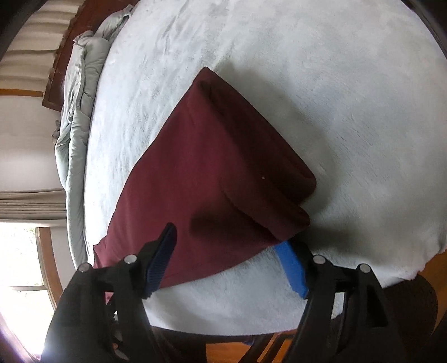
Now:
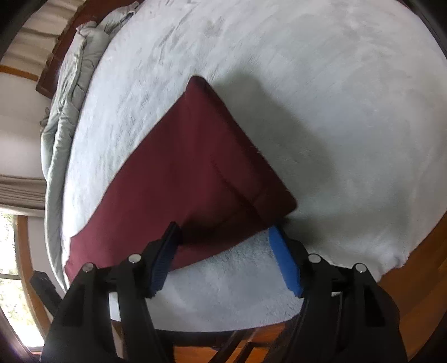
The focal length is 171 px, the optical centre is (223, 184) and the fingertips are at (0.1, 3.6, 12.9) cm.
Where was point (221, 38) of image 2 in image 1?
[230, 16]
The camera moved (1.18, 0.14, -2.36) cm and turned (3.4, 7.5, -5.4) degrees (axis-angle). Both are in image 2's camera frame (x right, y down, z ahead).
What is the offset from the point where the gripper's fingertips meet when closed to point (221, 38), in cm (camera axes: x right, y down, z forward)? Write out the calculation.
In image 1: (230, 16)
Lens distortion: too large to triangulate
Depth by eye ~ 16.6 cm
Right of the camera ~ -0.2 cm
Down from the camera ~ -19.4 cm
Offset = (right, down, depth) - fingertips = (-0.2, -19.4, 16.6) - (0.1, 3.6, 12.9) = (-0.3, -23.0, 3.7) cm
Between the fingers? no
